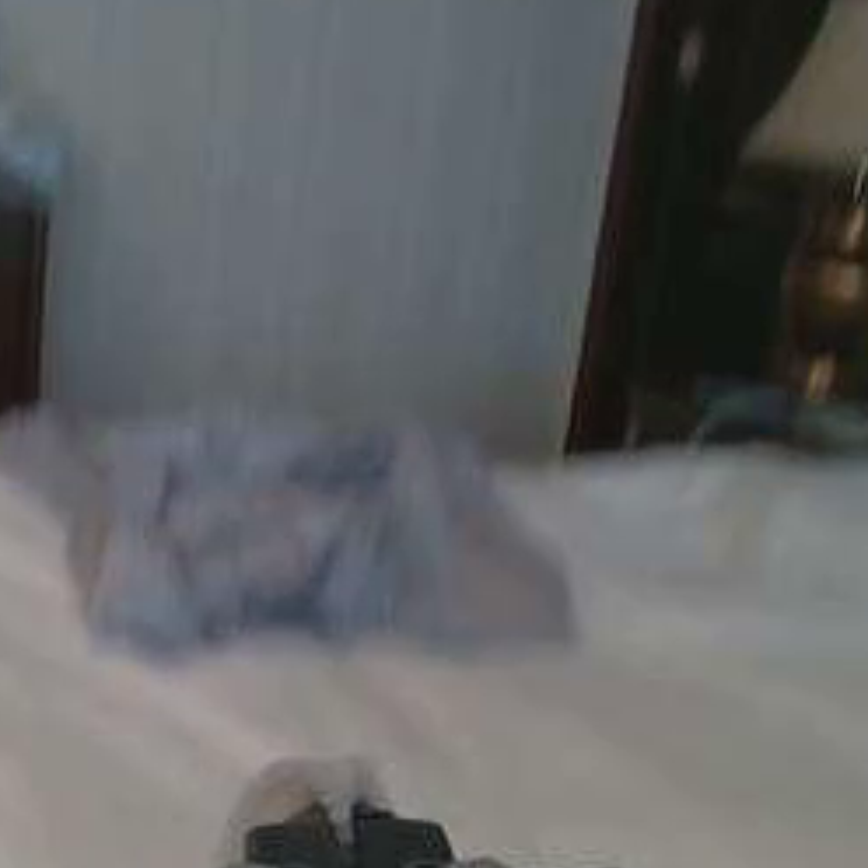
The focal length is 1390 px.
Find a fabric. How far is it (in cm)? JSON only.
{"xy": [222, 530], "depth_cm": 102.1}
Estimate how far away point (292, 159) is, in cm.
351.4
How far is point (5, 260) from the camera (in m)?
2.897
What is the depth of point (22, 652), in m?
0.919
